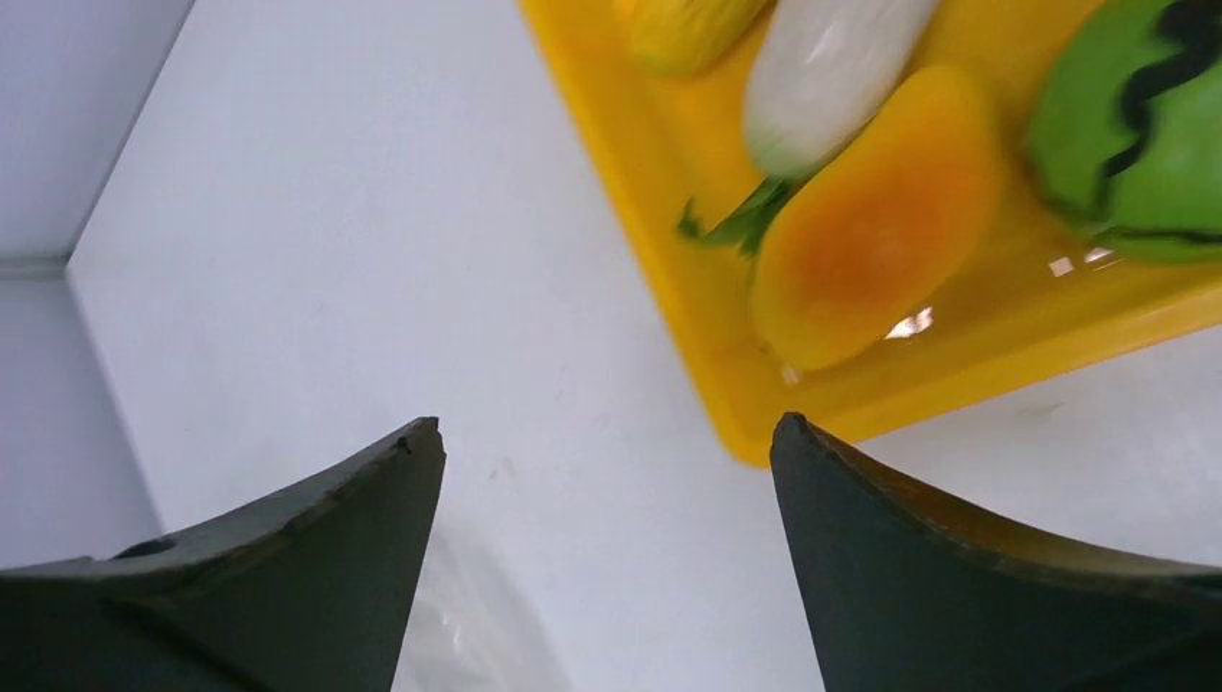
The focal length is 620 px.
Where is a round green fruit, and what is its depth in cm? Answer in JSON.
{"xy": [1126, 126], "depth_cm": 16.2}
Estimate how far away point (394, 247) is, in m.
0.445
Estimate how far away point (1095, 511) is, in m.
0.237
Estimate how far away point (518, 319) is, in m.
0.389
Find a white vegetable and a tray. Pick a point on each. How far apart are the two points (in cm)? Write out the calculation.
White vegetable: pixel (842, 42), depth ≈ 22.1 cm
Tray: pixel (1049, 306), depth ≈ 22.9 cm
Difference across the image ≈ 12.4 cm
Depth difference = 22.9 - 22.1 = 0.8 cm
Straight-line distance = sqrt(difference across the image^2 + depth difference^2) = sqrt(12.4^2 + 0.8^2) = 12.4 cm
